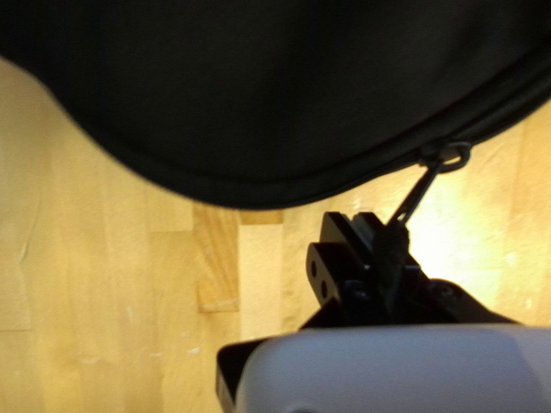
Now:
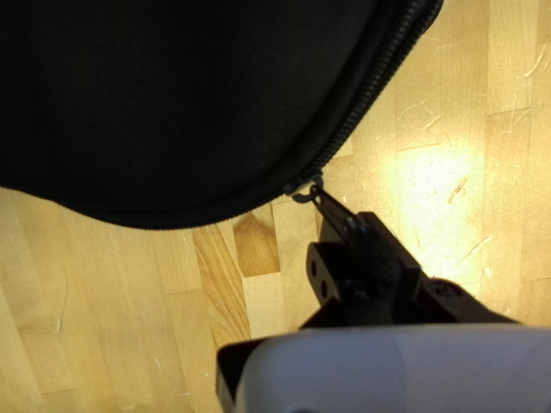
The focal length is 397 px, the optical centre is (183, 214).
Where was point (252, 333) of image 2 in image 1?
[241, 293]
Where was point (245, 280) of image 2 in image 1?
[242, 228]
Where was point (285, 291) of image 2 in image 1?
[285, 248]
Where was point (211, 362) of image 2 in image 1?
[189, 320]
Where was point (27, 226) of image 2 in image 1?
[5, 127]
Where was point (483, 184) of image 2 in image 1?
[521, 155]
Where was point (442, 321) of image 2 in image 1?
on the gripper
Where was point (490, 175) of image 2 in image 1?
[530, 145]
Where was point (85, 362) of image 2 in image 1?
[47, 299]
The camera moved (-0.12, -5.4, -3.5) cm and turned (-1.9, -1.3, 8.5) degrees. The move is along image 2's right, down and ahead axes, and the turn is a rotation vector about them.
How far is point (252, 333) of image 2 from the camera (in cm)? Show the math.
Same point in image 1: (241, 293)
Lens distortion: small
With the camera's turn undone = (241, 293) rotated by (1.9, 1.3, -8.5) degrees = (260, 270)
Parallax in y = 270 - 333 = -63 px
Pixels from centre = 270 - 214 = 56 px
Depth = (focal length * move down - pixels from centre * move ahead) / parallax = (397 * (-5.4) - 56 * (-3.5)) / (-63) = (-2143.8 - (-196)) / (-63) = -1947.8 / (-63) = 30.9 cm
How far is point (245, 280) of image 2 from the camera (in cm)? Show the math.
Same point in image 1: (242, 228)
Lens distortion: small
With the camera's turn undone = (242, 228) rotated by (1.9, 1.3, -8.5) degrees = (252, 205)
Parallax in y = 205 - 280 = -75 px
Pixels from centre = 205 - 214 = -9 px
Depth = (focal length * move down - pixels from centre * move ahead) / parallax = (397 * (-5.4) - (-9) * (-3.5)) / (-75) = (-2143.8 - 31.5) / (-75) = -2175.3 / (-75) = 29.0 cm
